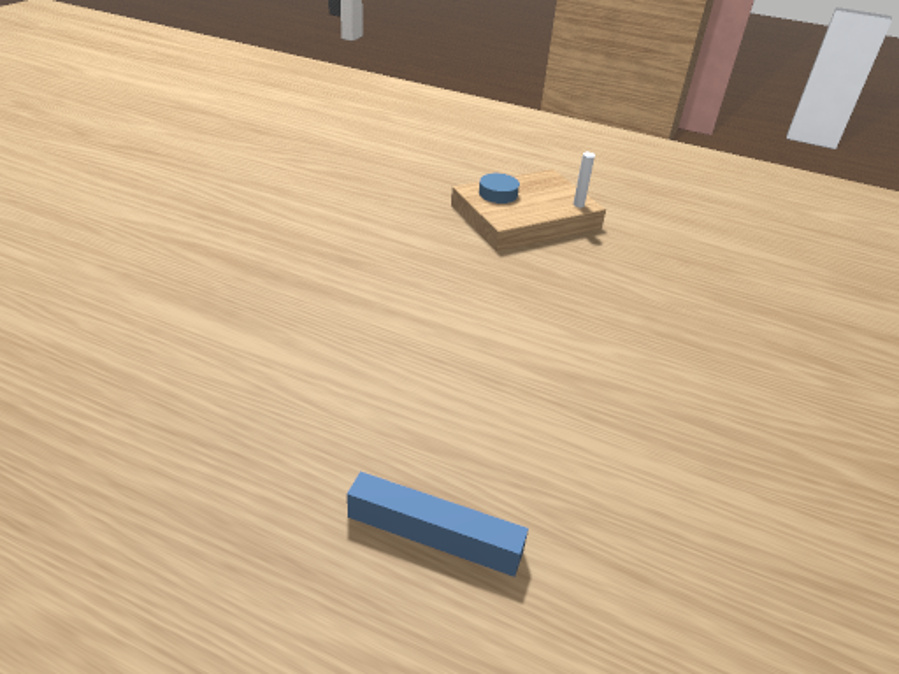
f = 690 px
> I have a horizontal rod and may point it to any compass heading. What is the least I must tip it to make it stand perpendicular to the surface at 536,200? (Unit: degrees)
90
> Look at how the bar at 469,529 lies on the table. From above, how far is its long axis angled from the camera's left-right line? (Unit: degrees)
20
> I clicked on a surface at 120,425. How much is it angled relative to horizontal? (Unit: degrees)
0
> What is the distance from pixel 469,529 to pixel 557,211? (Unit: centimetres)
24.8
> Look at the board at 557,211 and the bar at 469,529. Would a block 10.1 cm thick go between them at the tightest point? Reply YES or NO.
YES
